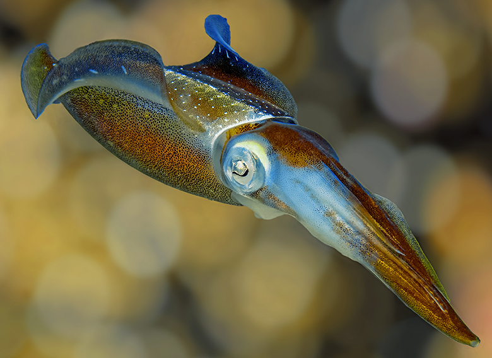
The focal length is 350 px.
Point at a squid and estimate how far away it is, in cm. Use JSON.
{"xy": [235, 150], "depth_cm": 11.6}
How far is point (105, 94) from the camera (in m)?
0.132
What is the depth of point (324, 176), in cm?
10.7
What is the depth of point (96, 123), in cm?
13.9
